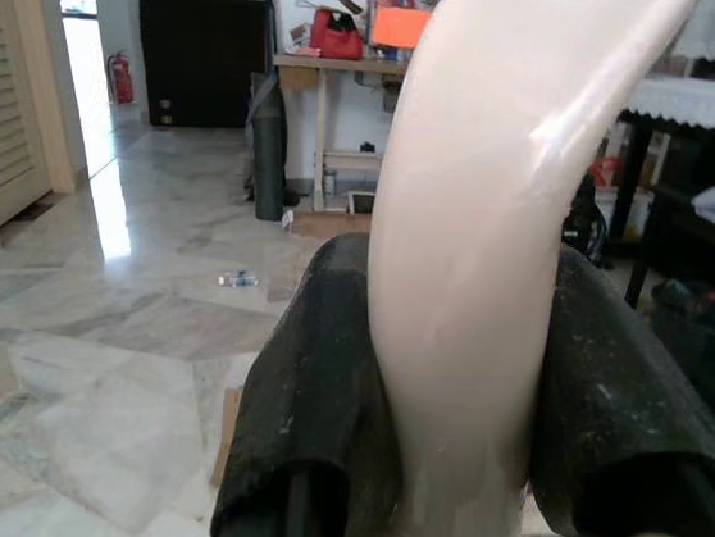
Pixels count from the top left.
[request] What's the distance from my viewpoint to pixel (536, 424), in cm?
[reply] 6.2 cm.
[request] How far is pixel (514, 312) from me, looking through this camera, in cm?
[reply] 5.4 cm.
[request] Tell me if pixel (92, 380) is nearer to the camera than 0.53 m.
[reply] No.
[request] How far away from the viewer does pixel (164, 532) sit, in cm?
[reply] 93.7 cm.
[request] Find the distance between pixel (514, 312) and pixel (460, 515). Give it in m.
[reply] 0.029 m.
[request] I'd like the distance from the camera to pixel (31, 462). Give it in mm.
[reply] 1061 mm.
